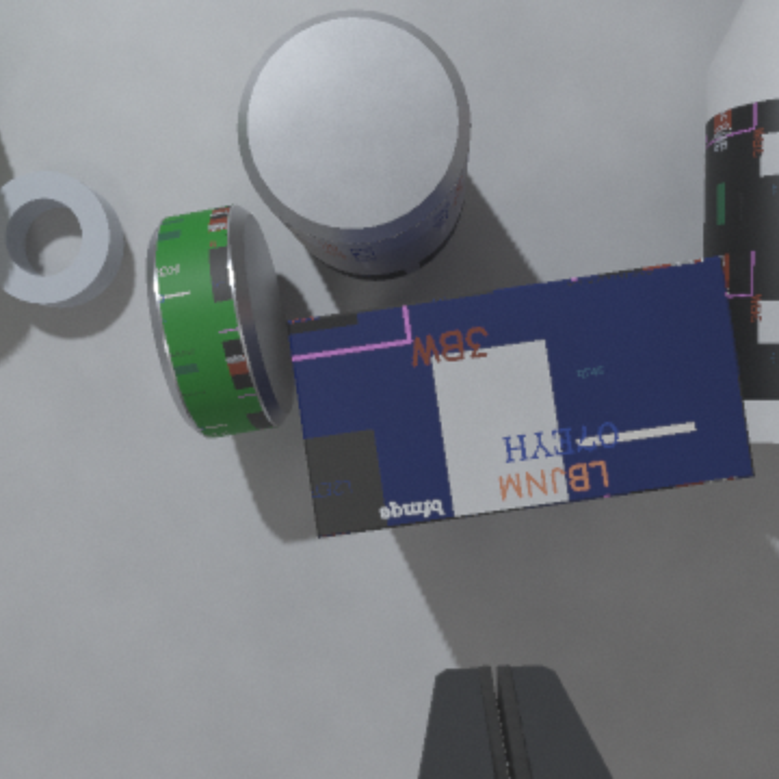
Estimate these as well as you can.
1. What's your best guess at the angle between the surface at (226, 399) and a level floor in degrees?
45 degrees
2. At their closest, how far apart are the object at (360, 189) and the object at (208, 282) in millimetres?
10 mm
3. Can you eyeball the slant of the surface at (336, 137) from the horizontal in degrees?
0 degrees
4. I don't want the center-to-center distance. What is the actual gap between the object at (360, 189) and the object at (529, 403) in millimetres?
27 mm
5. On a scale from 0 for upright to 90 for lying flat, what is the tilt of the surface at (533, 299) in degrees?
89 degrees
